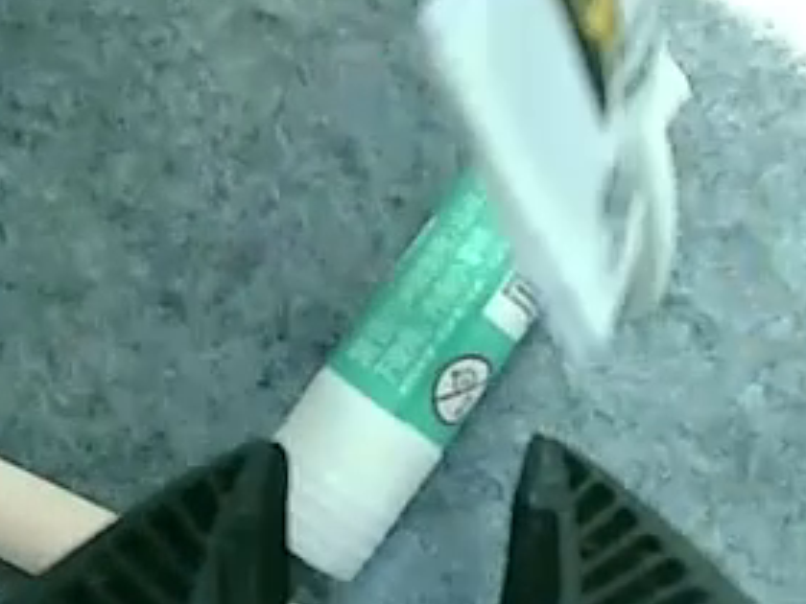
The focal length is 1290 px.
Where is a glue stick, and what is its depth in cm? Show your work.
Location: (395, 392)
Edges: (347, 340), (463, 419)
Size in pixels = √((463 − 347)² + (419 − 340)²) = 140 px
True size ≈ 1.9 cm
Distance = focal length × true size ÷ size in pixels = 1290 × 1.9 ÷ 140 = 17.5 cm
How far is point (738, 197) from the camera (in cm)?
18.5
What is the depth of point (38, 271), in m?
0.20
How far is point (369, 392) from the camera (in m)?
0.17
